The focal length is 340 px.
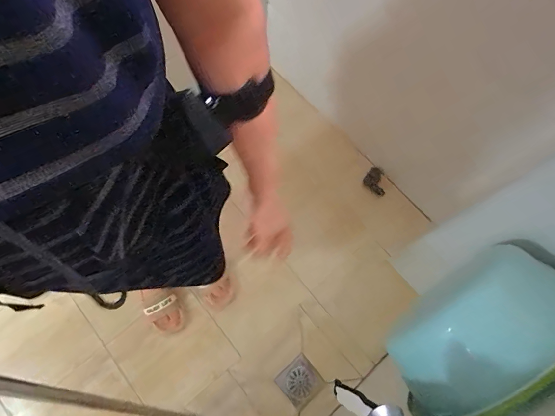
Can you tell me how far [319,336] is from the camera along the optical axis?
1.122 metres

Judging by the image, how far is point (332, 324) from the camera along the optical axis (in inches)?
44.64

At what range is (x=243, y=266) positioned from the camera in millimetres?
1185

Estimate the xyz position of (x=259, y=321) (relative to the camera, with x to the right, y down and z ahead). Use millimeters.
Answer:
(-61, 378, 1135)

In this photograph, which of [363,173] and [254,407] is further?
[363,173]

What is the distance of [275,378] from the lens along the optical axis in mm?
1076

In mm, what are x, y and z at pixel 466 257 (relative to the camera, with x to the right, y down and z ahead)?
(570, 149, 1035)

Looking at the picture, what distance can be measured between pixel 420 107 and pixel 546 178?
0.418m

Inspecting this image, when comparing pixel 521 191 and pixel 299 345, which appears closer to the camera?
pixel 521 191

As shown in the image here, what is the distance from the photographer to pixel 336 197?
49.84 inches

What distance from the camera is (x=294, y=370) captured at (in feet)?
3.557

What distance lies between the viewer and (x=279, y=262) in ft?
3.864

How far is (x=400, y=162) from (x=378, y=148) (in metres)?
0.096

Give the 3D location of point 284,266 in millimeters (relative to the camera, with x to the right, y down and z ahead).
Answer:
(25, 202, 1182)

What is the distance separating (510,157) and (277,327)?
0.830 meters

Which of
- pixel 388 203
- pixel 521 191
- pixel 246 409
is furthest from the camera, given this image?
pixel 388 203

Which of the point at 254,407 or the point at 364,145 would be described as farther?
the point at 364,145

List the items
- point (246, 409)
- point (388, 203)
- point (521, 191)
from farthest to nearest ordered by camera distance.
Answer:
point (388, 203) → point (246, 409) → point (521, 191)

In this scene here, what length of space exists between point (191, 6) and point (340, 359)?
1.068m

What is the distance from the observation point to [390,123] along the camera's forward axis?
1.174 metres

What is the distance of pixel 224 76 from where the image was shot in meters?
0.329

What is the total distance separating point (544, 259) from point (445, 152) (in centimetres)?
46.3

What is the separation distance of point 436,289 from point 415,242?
167 mm
